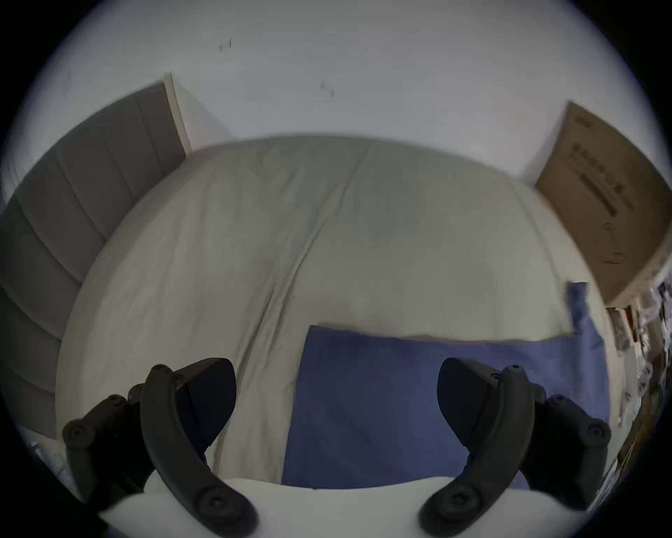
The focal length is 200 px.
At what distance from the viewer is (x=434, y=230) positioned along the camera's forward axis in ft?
0.897

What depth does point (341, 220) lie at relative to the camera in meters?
0.278

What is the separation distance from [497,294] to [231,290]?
0.339 meters

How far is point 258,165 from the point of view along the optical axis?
0.386m

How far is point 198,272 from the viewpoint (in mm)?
222

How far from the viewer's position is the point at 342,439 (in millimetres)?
127

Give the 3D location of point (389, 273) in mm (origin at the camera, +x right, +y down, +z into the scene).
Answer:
(62, 4, 226)

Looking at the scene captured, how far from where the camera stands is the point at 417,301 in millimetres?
206

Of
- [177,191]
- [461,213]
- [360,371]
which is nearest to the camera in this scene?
[360,371]

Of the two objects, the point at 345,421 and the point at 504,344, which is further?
the point at 504,344

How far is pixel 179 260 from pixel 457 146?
0.844 m

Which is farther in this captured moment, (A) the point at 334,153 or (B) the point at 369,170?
(A) the point at 334,153

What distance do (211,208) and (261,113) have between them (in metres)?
0.476

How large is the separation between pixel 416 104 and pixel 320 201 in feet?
1.694

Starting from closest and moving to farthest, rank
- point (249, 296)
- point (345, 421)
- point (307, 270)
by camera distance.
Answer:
point (345, 421)
point (249, 296)
point (307, 270)

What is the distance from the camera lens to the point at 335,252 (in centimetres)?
24.4

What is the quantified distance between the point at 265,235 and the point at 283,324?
132mm

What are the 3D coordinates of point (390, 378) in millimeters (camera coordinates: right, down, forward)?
(49, 98, 158)

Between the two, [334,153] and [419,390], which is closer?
[419,390]

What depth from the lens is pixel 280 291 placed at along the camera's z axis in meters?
0.210

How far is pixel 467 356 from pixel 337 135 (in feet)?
2.021

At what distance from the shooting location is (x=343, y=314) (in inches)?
7.75

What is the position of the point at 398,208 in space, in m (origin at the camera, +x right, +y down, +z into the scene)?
(0.101, -0.098, 0.300)
